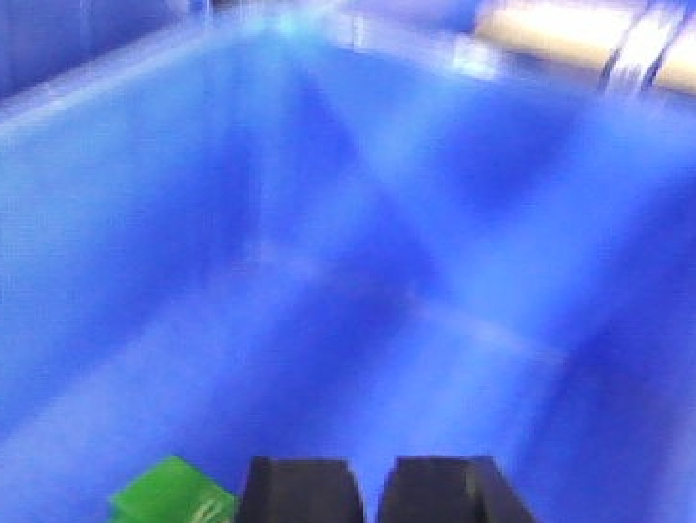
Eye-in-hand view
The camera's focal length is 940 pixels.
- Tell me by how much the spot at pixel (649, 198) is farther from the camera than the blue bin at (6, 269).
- 0.10 meters.
